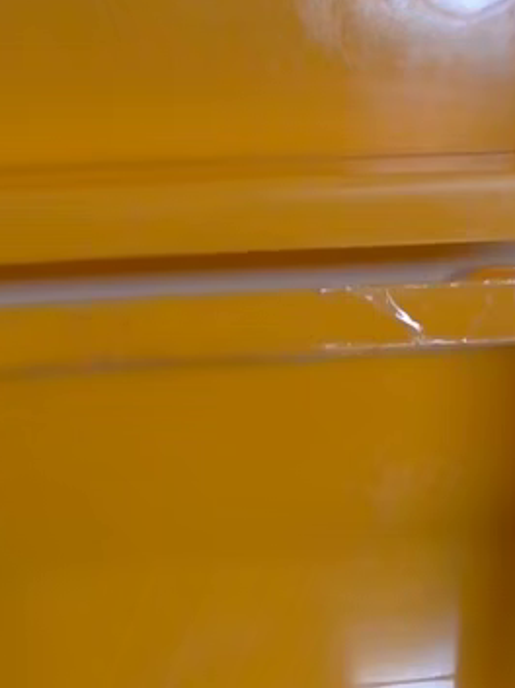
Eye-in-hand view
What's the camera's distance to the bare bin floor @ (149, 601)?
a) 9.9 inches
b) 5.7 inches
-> a
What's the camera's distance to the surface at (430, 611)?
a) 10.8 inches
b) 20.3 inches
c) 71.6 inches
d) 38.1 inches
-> a
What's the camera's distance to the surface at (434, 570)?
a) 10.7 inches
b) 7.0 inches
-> a
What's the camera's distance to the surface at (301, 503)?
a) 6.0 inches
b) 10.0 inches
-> b
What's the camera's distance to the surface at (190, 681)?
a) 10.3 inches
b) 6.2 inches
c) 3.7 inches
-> a
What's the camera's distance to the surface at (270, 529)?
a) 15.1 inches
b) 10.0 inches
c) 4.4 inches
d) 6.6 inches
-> b
